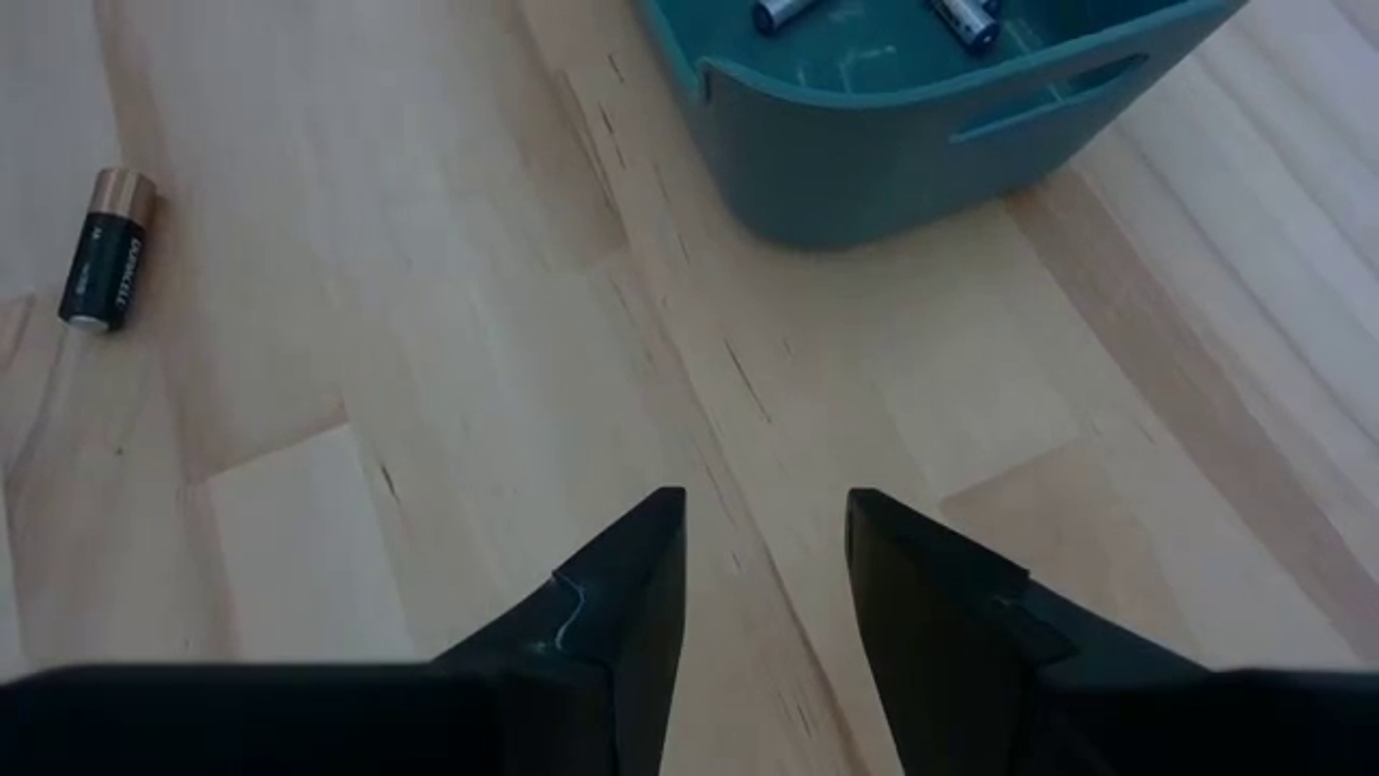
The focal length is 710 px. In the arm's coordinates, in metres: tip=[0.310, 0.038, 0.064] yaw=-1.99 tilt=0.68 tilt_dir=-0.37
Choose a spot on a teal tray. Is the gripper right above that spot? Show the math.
Teal tray: at (927, 130)
Where the gripper would land: (749, 556)
Error right in the picture: about 0.037 m
Error up in the picture: about 0.080 m
Picture right, in the arm's axes = (cos(yaw), sin(yaw)) = (cos(-1.99), sin(-1.99)) = (-0.407, -0.913)
Picture up, in the arm's axes = (-sin(yaw), cos(yaw)) = (0.913, -0.407)
Move = error right * picture right + error up * picture up = 0.037 * (-0.407, -0.913) + 0.080 * (0.913, -0.407) = (0.058, -0.066) m
New position = tip + move = (0.310, 0.038) + (0.058, -0.066) = (0.368, -0.028) m
Distance to move = sqrt(0.058^2 + (-0.066)^2) = 0.088 m
Lined up (within 0.02 m)? 0.088 >= 0.02, so no
